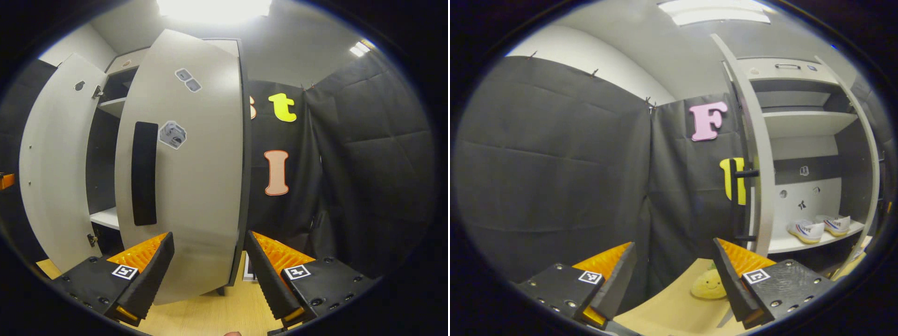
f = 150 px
How far away does the book located at (249, 273) sit from the point where this was shot (inches)?
Roughly 20.8 inches.
How far is point (184, 194) from me, looking through this camera (inches)?
Depth: 11.0 inches.
depth from camera for point (318, 85)
(in inches)
Roughly 31.2 inches from the viewpoint.
Need the farther of point (163, 183) and point (294, 70) from the camera.
Point (294, 70), I'd say.
Who's farther from the camera here, point (270, 191) or point (89, 155)?
Point (270, 191) is deeper.
